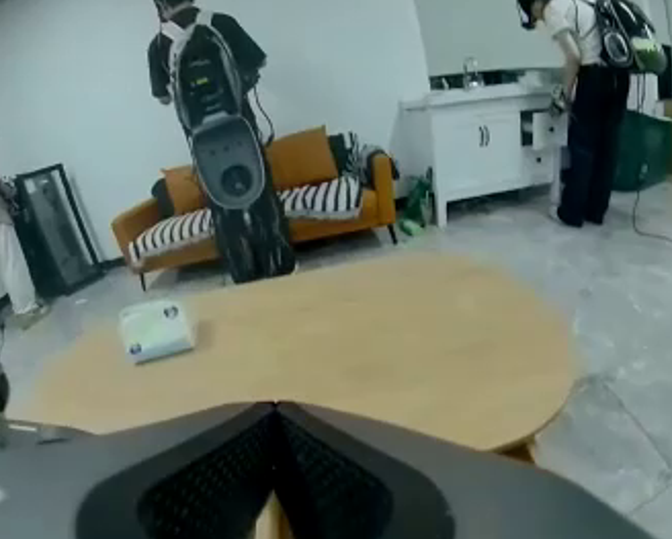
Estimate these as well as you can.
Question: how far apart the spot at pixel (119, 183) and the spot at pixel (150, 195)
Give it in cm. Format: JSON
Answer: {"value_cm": 27.5}

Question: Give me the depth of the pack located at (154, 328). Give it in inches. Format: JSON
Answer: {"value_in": 18.7}

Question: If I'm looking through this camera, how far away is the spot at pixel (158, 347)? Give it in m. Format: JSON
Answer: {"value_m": 0.474}

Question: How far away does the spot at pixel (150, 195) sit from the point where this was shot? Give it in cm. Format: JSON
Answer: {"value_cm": 200.6}

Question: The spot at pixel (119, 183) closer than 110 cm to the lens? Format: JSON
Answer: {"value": false}

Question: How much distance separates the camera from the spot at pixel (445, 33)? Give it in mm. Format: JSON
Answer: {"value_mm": 1874}

